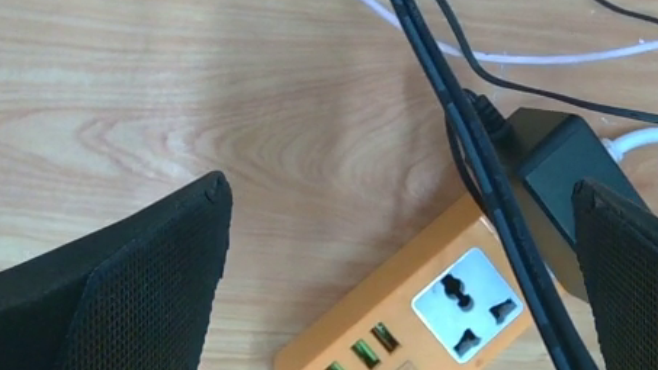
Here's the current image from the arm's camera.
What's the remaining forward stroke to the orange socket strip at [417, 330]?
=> 0.7 centimeters
